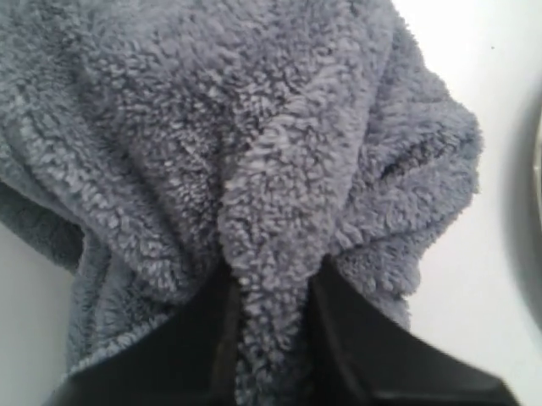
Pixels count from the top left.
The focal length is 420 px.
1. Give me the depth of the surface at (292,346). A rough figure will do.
about 4 inches
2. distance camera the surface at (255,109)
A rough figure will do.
about 4 inches
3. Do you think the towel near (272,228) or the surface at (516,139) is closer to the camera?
the towel near (272,228)
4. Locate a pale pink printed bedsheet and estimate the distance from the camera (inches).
I can't see the pale pink printed bedsheet here.
